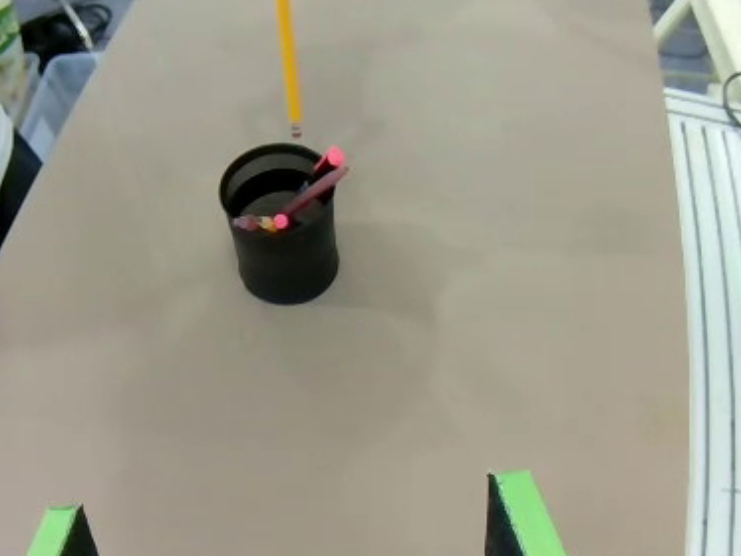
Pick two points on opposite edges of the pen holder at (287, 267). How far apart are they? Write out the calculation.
Real size ~ 12.5 cm
Edge pixels: (263, 145), (304, 301)
Size in pixels = sqrt((304 - 263)**2 + (301 - 145)**2) = 161 px
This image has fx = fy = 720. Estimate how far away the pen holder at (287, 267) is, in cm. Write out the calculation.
Distance from the camera = focal length * real size / size in pixels = 720 * 12.5 / 161 = 55.9 cm
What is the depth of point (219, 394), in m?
0.543
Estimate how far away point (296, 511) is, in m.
0.493
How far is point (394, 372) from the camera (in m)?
0.538
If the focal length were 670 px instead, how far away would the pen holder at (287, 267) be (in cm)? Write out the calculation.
Distance from the camera = focal length * real size / size in pixels = 670 * 12.5 / 161 = 52.0 cm
